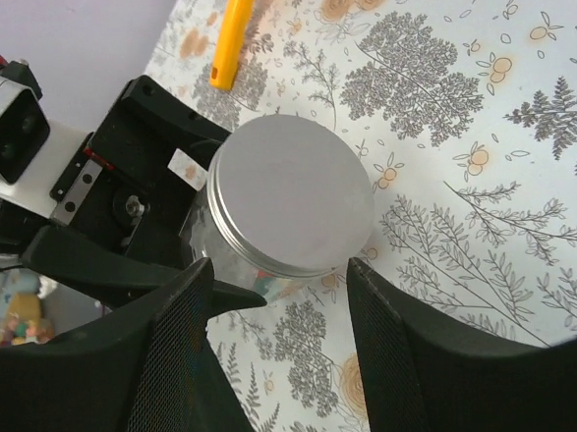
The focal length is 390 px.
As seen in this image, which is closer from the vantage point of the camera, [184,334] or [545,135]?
[184,334]

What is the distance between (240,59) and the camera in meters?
0.45

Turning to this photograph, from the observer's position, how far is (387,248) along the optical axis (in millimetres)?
267

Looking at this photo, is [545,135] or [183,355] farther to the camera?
[545,135]

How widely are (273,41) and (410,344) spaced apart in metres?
0.40

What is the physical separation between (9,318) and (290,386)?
63.5cm

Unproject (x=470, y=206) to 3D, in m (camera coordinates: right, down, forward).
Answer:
(0.110, -0.006, 0.235)

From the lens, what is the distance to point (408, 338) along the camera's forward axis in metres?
0.08

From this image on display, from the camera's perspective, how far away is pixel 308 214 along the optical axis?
0.606 ft

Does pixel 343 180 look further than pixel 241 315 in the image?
No

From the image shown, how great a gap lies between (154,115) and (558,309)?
0.823ft

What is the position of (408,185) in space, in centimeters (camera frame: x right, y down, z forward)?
(8.2, -2.1, 26.7)

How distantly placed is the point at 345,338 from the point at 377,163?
12.9cm

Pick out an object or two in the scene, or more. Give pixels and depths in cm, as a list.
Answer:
- table (479, 73): 24.8 cm
- scoop (235, 26): 41.7 cm

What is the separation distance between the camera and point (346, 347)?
273mm

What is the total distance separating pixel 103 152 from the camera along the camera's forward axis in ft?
0.75

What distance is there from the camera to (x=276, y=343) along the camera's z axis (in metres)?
0.32

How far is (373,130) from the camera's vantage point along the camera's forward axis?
0.30 m
